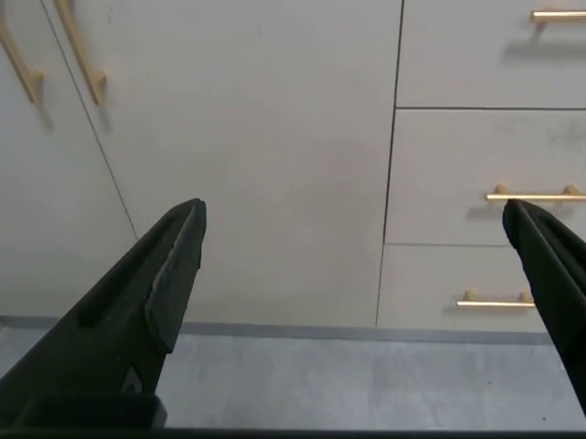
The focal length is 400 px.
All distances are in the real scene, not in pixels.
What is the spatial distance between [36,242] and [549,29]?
77.8 centimetres

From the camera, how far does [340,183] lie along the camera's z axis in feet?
1.718

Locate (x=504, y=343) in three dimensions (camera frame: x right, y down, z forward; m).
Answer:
(0.409, 0.240, 0.731)

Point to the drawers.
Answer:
(513, 159)

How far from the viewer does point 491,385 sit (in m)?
0.687

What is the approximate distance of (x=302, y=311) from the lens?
69.2cm

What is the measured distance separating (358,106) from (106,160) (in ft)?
1.141

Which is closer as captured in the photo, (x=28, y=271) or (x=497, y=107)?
(x=497, y=107)

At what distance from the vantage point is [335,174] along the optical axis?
51.6 cm

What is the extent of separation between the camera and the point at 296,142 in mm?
497

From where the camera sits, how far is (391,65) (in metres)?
0.424

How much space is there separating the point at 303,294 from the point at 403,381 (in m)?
0.260

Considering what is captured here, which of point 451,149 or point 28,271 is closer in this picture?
point 451,149

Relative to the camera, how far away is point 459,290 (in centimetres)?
61.3

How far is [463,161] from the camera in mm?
480

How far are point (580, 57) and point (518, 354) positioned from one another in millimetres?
549

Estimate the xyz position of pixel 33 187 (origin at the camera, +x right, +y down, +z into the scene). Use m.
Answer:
(-0.374, -0.047, 0.612)
